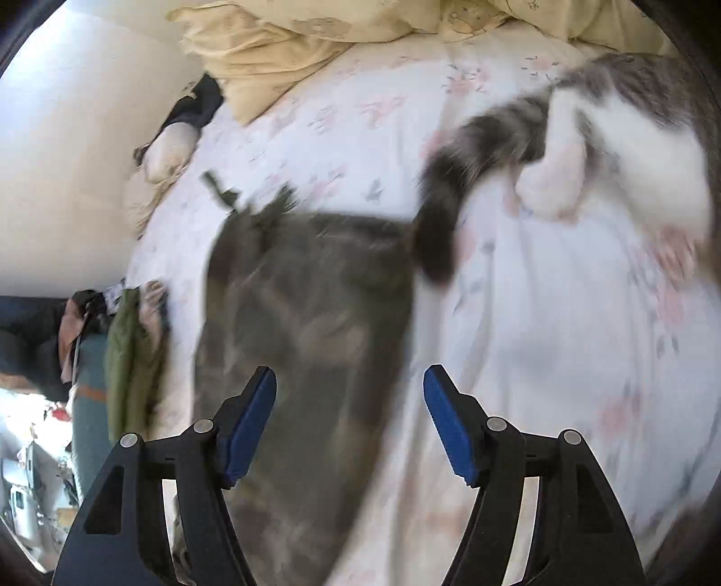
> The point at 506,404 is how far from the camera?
11.1 centimetres
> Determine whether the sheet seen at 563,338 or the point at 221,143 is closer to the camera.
the sheet seen at 563,338
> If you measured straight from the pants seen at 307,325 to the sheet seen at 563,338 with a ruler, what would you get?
14.9 centimetres
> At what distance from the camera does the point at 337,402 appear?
14.9 centimetres
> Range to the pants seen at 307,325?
17.7 centimetres
